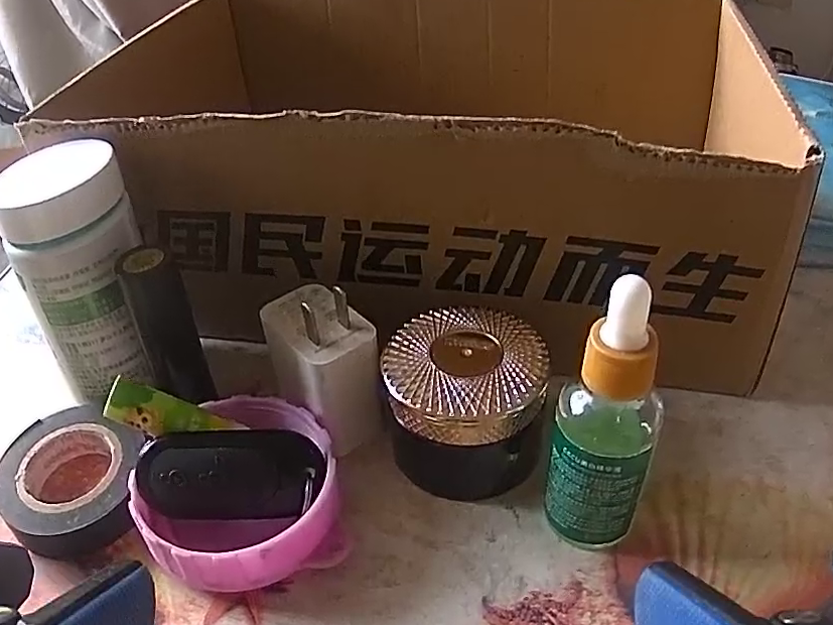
> Pick the farther one: the tape roll @ (60, 479) or the box @ (413, 142).
the tape roll
> For this image, determine the depth of the white charger.
26.2 centimeters
> How far apart are the tape roll @ (60, 479) and the box @ (413, 142) in real space, point to point?
18.9 centimeters
> Before I go further, how long is the white charger?
6.5 centimeters
